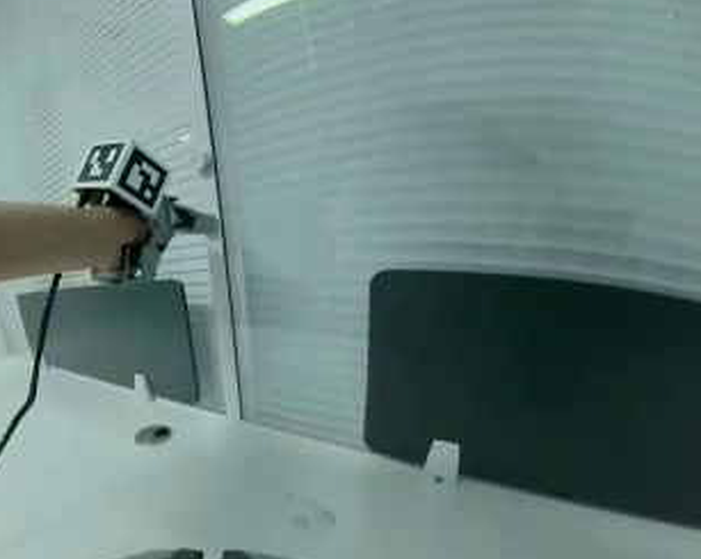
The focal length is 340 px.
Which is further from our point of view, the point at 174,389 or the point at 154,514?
the point at 174,389

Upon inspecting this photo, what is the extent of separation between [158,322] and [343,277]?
34.4 centimetres

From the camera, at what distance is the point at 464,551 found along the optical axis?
29.3 centimetres

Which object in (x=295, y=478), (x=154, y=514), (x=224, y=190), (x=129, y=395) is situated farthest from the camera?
(x=129, y=395)

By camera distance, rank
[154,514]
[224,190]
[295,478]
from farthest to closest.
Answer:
1. [224,190]
2. [295,478]
3. [154,514]

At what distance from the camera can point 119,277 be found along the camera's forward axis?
34.0 centimetres

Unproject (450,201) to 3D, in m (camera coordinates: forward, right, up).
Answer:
(0.417, 0.112, 0.087)

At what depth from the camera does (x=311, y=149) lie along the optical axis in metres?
0.46

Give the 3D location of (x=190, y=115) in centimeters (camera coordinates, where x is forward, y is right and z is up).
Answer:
(49.7, -22.1, 26.6)

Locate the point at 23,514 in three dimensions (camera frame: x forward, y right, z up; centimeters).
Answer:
(22.7, -38.9, -28.1)

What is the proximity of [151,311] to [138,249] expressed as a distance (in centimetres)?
24.8

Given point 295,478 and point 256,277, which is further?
point 256,277

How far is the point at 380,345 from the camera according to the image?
1.392ft

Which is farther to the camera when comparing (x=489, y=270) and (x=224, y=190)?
(x=224, y=190)

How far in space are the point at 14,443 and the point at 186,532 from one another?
0.43m

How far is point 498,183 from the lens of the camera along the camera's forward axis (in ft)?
1.31

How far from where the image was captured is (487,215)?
0.41 metres

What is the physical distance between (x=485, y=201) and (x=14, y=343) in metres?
1.48

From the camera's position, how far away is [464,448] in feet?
1.32

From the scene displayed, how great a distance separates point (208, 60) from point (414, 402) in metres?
0.56

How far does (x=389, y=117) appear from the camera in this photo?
0.43 metres

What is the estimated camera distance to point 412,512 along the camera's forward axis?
34.7 cm

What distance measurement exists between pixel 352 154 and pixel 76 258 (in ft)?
1.11
